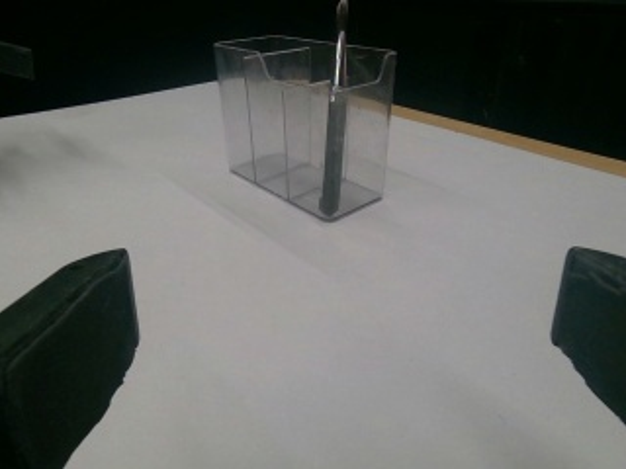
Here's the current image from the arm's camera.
What distance is the point at (204, 217) from the camera at in cm? Answer in JSON. Answer: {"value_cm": 29.7}
Looking at this photo, is the point at (464, 116) farther from the camera than the point at (235, 428)? Answer in JSON. Answer: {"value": true}
Estimate the distance between the camera and the point at (490, 67). [cm] Answer in JSON. Answer: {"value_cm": 165.9}
